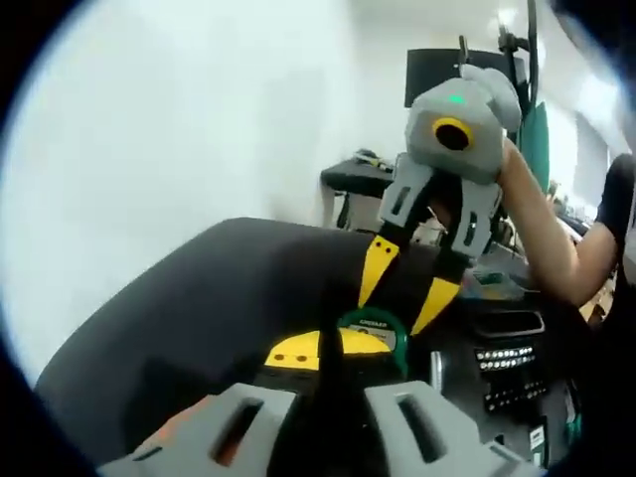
<question>Farther one, the spot at pixel x=373, y=250 or the spot at pixel x=458, y=264?</question>
<answer>spot at pixel x=373, y=250</answer>
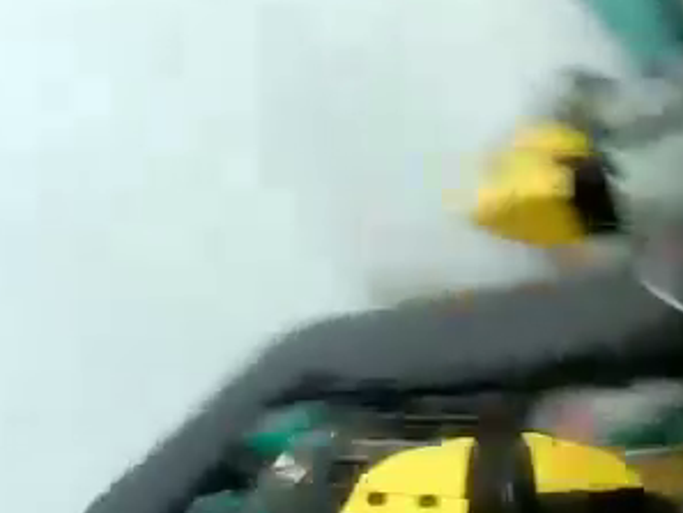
<question>Farther one, the spot at pixel x=104, y=212 or the spot at pixel x=465, y=500?</question>
<answer>spot at pixel x=104, y=212</answer>
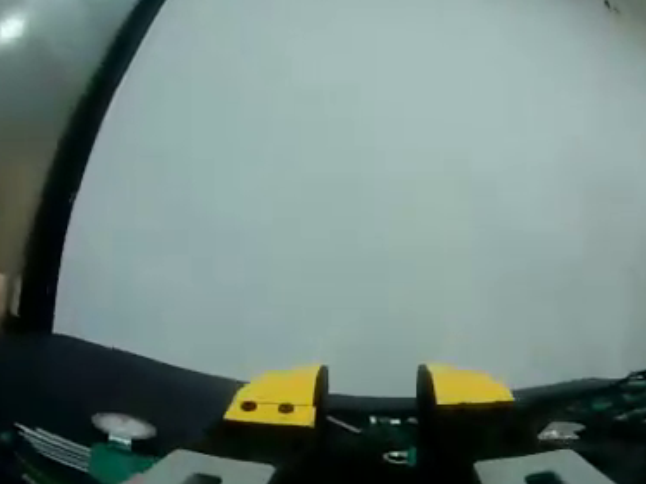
<question>Farther one, the spot at pixel x=570, y=184 or the spot at pixel x=227, y=265?</question>
<answer>spot at pixel x=570, y=184</answer>
